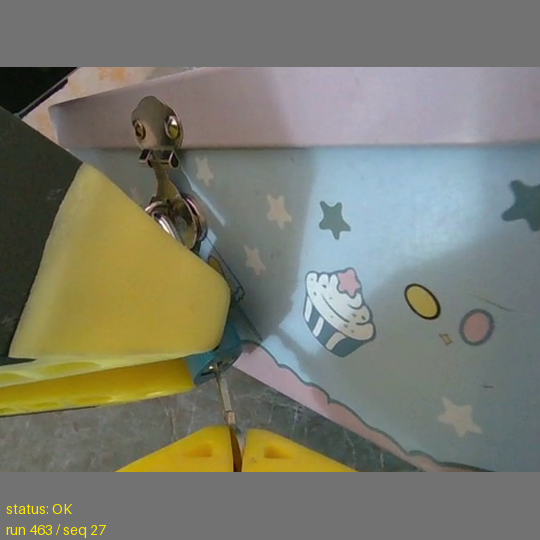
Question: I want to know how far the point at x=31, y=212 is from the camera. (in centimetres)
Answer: 7.4

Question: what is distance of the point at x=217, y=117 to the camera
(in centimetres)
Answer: 8.9

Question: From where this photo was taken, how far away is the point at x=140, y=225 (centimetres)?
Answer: 8.2

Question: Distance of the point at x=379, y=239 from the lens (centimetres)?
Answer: 7.3

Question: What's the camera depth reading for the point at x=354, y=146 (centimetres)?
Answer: 6.9

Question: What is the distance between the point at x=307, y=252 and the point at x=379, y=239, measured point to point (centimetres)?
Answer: 1.6

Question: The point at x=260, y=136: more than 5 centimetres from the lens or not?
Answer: Yep.

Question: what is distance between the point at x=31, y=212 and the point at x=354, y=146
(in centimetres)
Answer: 5.4

